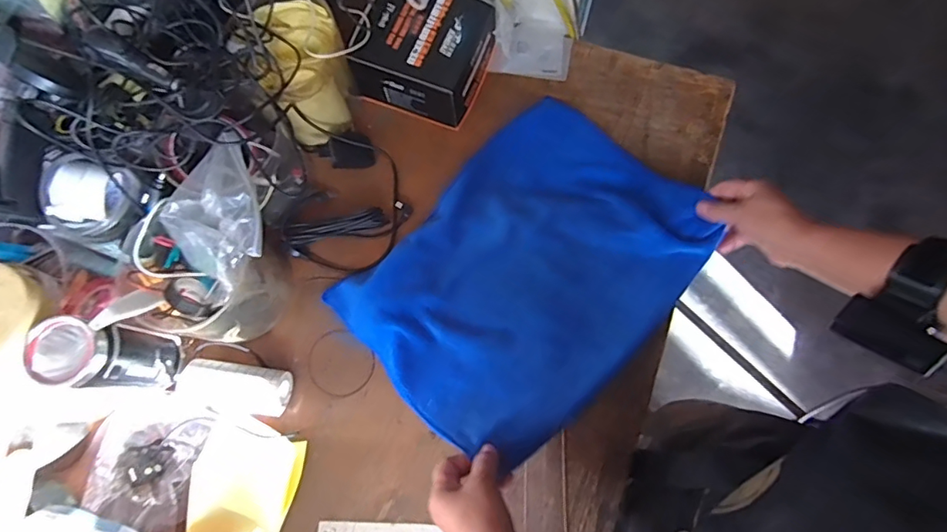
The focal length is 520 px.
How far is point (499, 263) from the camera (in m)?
0.541
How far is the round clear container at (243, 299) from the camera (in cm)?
53.0
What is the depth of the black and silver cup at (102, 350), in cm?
49.0
